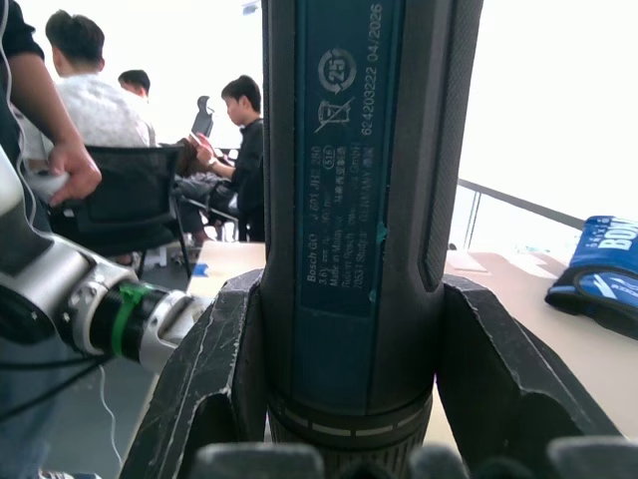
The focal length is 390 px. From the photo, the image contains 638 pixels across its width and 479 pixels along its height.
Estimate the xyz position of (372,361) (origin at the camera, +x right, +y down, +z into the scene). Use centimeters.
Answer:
(0.9, 2.3, 7.3)

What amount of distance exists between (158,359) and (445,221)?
0.24 metres

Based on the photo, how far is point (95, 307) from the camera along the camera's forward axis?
26.3 cm

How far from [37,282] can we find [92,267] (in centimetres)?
3.6

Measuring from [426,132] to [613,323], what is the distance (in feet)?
1.93

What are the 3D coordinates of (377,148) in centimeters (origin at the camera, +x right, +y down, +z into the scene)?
(0.8, -1.4, 6.1)

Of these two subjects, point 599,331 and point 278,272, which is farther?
point 599,331

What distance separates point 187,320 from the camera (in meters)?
0.27

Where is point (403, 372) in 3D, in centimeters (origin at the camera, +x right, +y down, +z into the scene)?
(1.5, 2.6, 7.5)

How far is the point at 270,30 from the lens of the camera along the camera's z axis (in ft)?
0.20

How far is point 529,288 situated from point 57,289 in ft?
2.01

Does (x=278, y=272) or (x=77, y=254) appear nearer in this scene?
(x=278, y=272)

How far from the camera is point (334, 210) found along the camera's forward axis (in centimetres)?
6.4

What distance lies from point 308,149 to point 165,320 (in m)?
0.24

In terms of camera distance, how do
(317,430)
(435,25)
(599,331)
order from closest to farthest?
(435,25), (317,430), (599,331)

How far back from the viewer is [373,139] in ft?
0.20

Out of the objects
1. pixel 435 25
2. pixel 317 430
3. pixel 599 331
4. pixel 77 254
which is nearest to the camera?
pixel 435 25

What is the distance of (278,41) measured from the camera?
0.201ft

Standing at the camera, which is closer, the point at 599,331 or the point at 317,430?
the point at 317,430

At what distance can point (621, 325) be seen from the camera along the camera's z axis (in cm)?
50.1

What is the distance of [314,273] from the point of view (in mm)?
69

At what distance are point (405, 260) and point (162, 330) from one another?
0.24m

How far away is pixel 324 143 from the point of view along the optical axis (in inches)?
2.45
